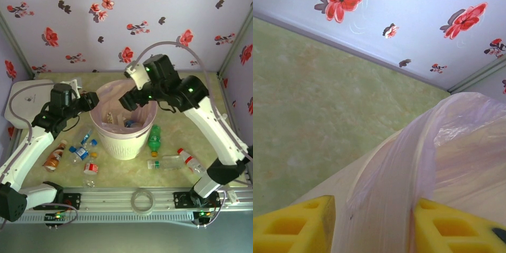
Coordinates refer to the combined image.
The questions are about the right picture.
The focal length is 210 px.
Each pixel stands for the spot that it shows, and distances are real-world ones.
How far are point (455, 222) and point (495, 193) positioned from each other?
0.19m

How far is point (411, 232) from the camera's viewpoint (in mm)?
80

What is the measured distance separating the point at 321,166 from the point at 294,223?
0.33 m

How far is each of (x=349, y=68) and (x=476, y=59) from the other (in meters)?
0.47

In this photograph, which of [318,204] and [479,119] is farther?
[479,119]

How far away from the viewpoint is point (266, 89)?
0.38m

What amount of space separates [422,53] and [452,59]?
12.4 cm

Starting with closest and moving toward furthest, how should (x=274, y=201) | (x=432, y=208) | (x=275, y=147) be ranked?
1. (x=432, y=208)
2. (x=274, y=201)
3. (x=275, y=147)

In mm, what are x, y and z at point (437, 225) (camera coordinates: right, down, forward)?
(18, 32, 69)

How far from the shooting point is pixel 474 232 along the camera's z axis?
6.3 cm

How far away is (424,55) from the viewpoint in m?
0.68

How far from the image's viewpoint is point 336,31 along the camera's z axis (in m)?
0.53

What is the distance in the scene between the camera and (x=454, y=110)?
0.489 ft

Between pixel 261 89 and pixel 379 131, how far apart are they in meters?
0.27

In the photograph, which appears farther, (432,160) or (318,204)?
(432,160)

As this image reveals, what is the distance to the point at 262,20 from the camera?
1.416 ft

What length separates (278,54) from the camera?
423 millimetres

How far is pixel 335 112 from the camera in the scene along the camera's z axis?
1.499ft

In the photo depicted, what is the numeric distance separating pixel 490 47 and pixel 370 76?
0.42 m

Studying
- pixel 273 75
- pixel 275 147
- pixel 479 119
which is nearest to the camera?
pixel 479 119

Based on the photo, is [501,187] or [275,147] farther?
[275,147]

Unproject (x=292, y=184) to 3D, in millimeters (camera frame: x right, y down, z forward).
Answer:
(-142, 96, 338)

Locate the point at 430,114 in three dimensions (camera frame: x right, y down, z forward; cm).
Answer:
(2.6, -0.6, 11.4)
